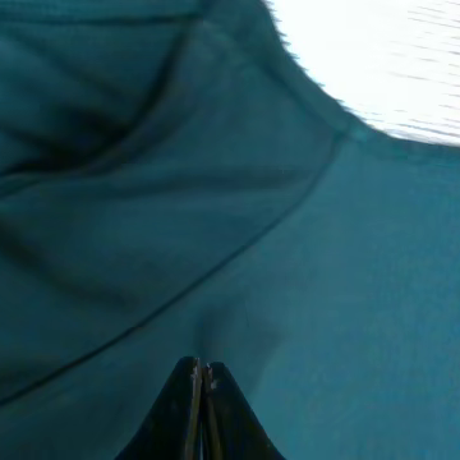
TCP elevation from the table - 7 cm
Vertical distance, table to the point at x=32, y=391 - 0 cm
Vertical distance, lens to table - 16 cm
